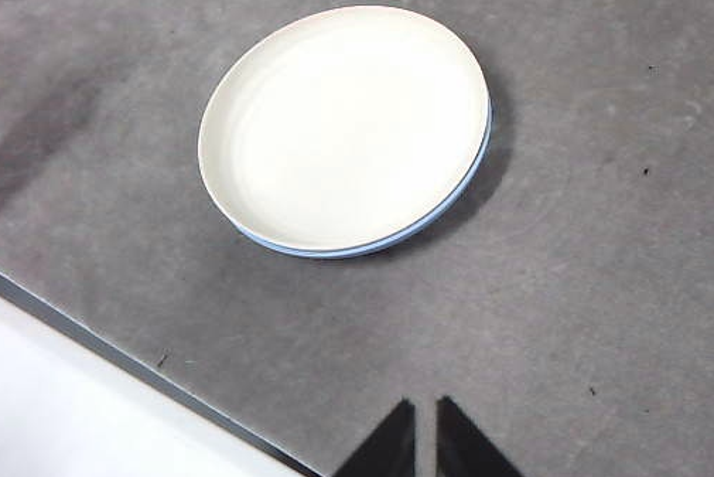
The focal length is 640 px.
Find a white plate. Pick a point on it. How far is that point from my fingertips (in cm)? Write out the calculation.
Where the fingertips would meet: pixel (427, 420), depth ≈ 12.3 cm
White plate: pixel (347, 128), depth ≈ 46.1 cm
Forward = object depth − fingertip depth = 46.1 − 12.3 = 33.8 cm
Right of the fingertips ≈ -5.6 cm
Down from the fingertips ≈ -13.0 cm
Distance = √(forward² + right² + down²) = √(33.8² + (-5.6)² + (-13.0)²) = 36.6 cm
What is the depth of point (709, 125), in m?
0.408
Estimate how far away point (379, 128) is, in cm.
45.4
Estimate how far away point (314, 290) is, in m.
0.412
